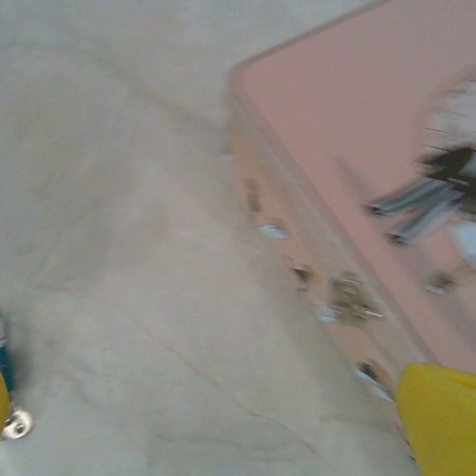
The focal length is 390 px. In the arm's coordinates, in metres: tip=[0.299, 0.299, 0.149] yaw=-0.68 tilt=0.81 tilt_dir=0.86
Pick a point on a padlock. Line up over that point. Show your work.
Padlock: pixel (19, 421)
Going straight down, the gripper lands at: (193, 384)
Error right in the picture ≈ -0.097 m
Error up in the picture ≈ -0.020 m
Picture right, in the arm's axes = (cos(yaw), sin(yaw)) = (cos(-0.68), sin(-0.68)) = (0.778, -0.629)
Picture up, in the arm's axes = (-sin(yaw), cos(yaw)) = (0.629, 0.778)
Move = error right · picture right + error up · picture up = -0.097 · (0.778, -0.629) + (-0.020) · (0.629, 0.778) = (-0.088, 0.045) m
New position = tip + move = (0.299, 0.299) + (-0.088, 0.045) = (0.211, 0.344) m
Length of the move = √((-0.088)² + 0.045²) = 0.099 m
Already lined up (within 0.02 m)? 0.099 ≥ 0.02, so no
